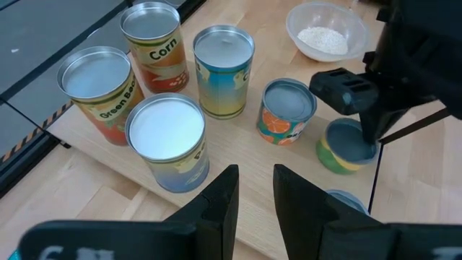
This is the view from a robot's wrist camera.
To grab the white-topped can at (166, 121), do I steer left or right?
Confirmed: left.
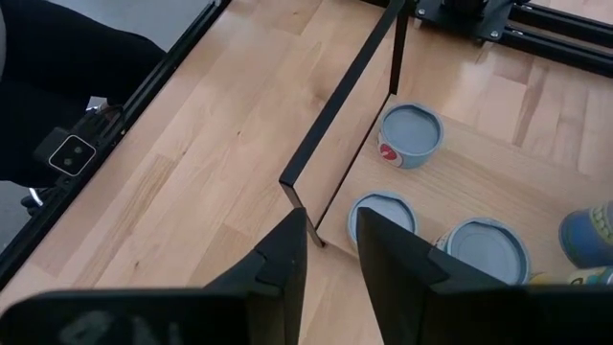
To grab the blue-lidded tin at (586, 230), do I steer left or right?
Confirmed: right.
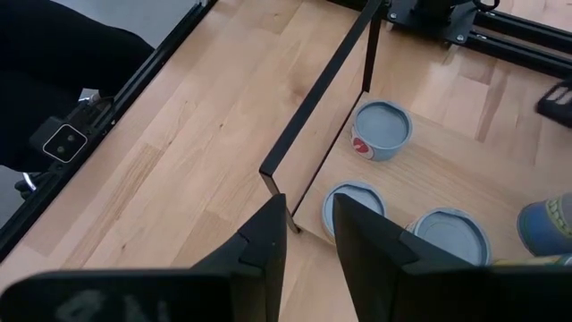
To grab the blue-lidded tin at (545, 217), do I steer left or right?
Confirmed: right.
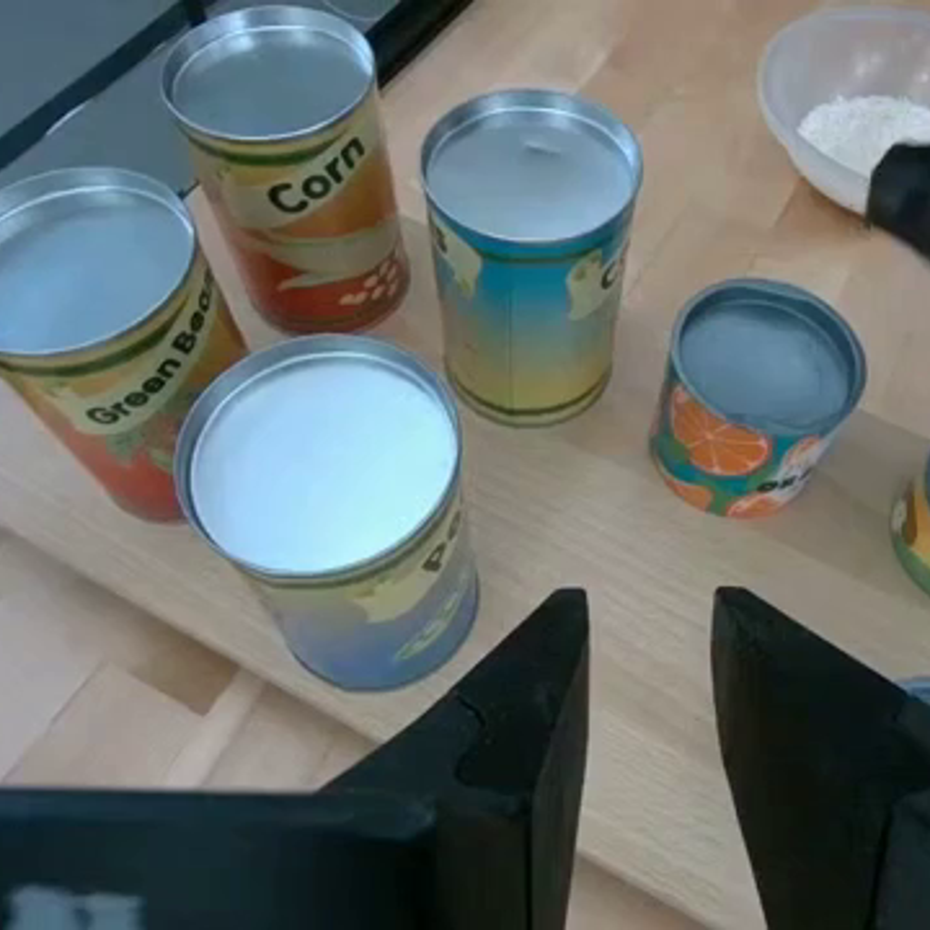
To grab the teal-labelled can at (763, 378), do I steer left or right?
Confirmed: right.
